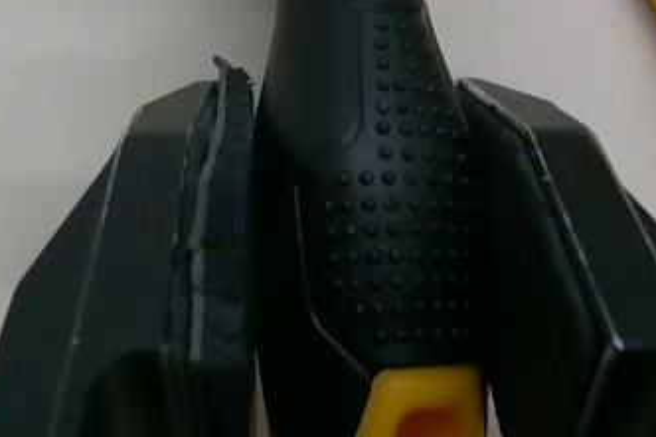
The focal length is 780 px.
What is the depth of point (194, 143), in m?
0.070
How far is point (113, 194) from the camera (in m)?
0.065
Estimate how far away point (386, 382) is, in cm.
6.8
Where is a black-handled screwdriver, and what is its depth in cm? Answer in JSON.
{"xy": [368, 186], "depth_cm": 7.3}
